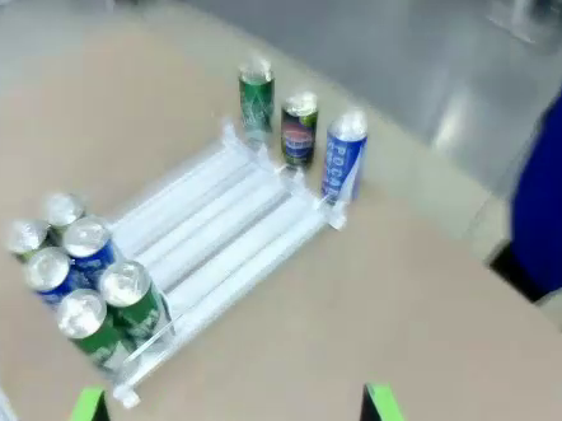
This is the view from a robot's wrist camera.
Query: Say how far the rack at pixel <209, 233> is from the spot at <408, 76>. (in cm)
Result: Around 206 cm, point to point.
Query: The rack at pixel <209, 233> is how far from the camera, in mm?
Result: 630 mm from the camera.
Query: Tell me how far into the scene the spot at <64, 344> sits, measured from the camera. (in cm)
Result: It's 53 cm away.
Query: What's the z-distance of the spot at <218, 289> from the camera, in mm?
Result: Roughly 578 mm from the viewpoint.
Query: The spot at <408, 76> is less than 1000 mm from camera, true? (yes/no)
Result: No.
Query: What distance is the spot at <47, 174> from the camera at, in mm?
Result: 711 mm.
